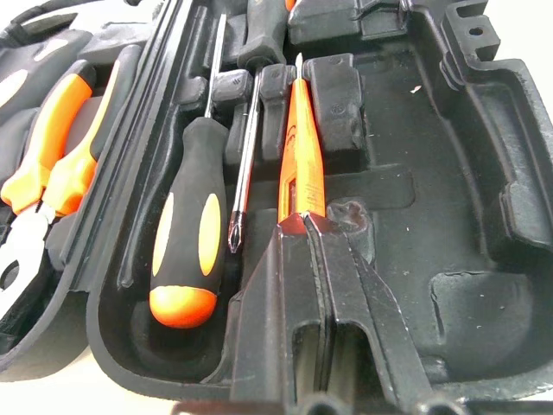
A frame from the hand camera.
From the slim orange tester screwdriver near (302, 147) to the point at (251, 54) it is 6.6 cm.
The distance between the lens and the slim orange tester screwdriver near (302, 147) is 12.5 cm.
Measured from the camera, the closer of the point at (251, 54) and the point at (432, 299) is the point at (432, 299).
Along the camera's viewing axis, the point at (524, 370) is 7.6 cm out.
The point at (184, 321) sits 10.5 cm from the camera.
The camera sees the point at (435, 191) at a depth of 12.5 cm.
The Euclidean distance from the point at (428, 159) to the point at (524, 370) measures 7.9 cm.
